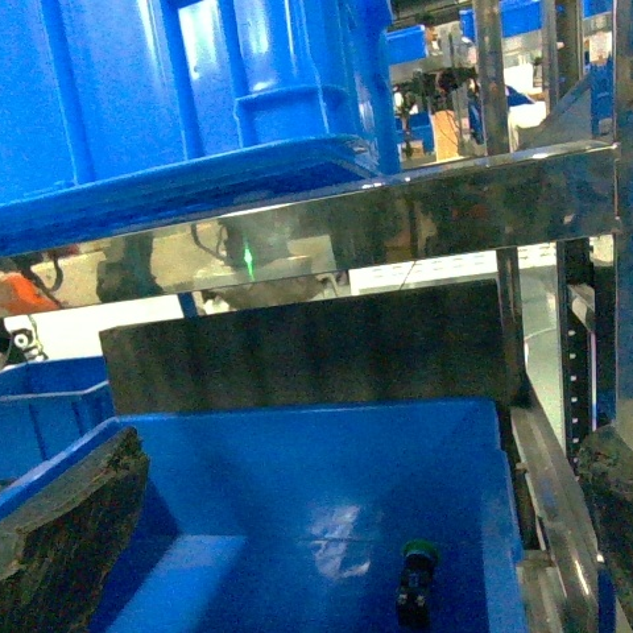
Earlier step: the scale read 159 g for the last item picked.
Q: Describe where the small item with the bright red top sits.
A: The small item's top is green, not red, and it sits toward the right side inside the lower container.
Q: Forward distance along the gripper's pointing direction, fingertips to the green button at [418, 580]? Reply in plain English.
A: Looks like 22.8cm.
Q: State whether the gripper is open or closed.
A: It is open.
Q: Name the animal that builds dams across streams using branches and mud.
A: The beaver builds dams across streams using branches and mud.
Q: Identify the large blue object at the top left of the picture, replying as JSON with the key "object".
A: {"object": "plastic bin"}
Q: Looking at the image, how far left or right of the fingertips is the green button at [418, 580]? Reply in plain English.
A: Roughly 8.2cm to the right for the green button at [418, 580].
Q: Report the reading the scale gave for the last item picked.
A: The scale read 159 g for the last item picked.
